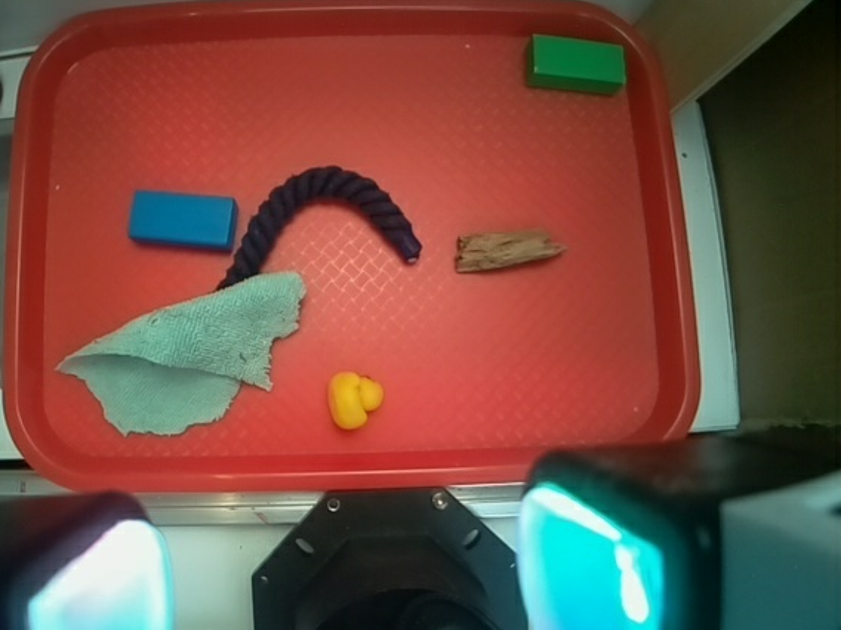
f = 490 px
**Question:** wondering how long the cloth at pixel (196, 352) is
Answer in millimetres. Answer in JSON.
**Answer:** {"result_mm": 134}

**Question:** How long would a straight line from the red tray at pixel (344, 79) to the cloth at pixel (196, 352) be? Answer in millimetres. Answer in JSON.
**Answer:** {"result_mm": 204}

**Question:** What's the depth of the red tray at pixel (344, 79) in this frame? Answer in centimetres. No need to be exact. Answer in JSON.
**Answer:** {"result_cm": 32}

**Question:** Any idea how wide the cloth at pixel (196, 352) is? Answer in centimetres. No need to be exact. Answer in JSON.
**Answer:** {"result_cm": 7}

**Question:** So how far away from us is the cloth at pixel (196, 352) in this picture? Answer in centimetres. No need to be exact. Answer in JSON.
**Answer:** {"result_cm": 29}

